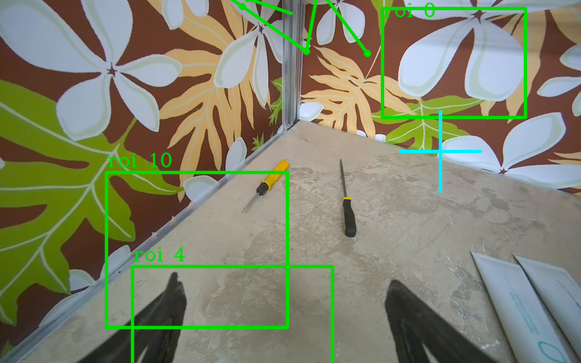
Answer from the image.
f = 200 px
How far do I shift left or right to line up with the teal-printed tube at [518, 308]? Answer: Something like 9.0 inches to the right.
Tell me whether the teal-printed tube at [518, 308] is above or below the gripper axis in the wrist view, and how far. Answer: Move 4.4 inches down.
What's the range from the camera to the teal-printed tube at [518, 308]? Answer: Around 7.9 inches.
